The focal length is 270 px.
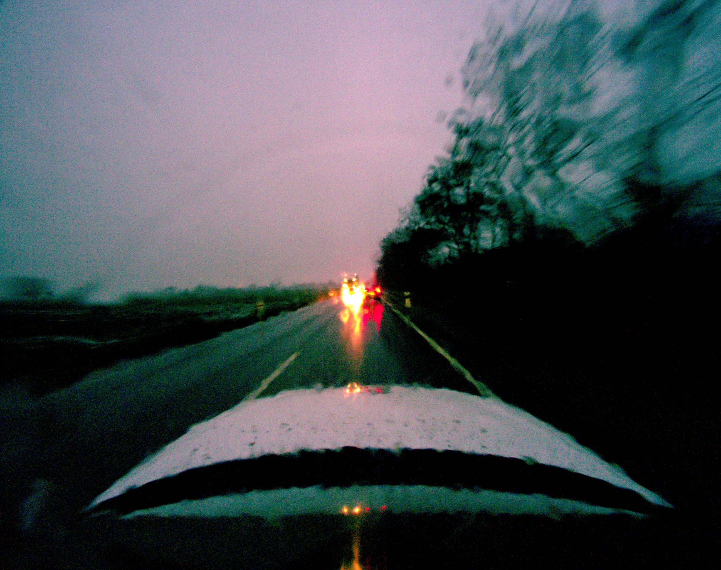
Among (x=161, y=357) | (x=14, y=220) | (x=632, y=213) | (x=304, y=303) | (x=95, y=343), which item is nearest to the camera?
(x=161, y=357)

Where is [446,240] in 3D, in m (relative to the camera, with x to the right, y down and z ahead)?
(7.05, -3.76, 23.69)

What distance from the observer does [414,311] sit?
1714cm

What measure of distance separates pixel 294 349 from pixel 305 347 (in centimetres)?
40

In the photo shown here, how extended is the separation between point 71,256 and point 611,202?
70.6 ft

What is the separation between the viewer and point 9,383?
6215mm

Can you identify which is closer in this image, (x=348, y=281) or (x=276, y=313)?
(x=276, y=313)

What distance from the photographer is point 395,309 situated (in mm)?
16810

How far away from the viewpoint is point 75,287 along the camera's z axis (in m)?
7.90

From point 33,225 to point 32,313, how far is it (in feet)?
7.73

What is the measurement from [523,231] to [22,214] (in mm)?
17725

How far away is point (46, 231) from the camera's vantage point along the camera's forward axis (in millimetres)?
7487

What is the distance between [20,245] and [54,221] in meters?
0.93

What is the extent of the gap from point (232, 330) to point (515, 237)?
12966 mm

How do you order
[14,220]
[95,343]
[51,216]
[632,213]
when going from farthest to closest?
[95,343], [632,213], [51,216], [14,220]

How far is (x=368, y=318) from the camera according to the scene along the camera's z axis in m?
22.7

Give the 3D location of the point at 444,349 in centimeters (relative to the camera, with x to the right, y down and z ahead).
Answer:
(181, 149, 618)

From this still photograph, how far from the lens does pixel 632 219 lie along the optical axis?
10730mm

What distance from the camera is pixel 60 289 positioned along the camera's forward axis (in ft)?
25.4

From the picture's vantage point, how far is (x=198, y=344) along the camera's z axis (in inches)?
315

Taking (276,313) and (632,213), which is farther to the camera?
(276,313)

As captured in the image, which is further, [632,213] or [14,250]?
[632,213]

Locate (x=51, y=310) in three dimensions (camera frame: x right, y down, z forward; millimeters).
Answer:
(-8901, 746, 7645)
